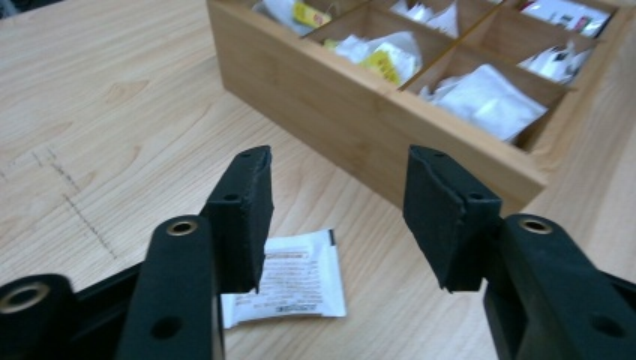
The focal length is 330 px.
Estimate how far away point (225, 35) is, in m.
0.229
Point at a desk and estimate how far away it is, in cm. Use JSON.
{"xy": [113, 113], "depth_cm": 25.2}
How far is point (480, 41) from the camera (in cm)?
24.6
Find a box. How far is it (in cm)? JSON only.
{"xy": [353, 113], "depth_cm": 18.9}
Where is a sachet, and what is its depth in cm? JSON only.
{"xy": [290, 279], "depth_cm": 17.5}
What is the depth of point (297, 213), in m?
0.206
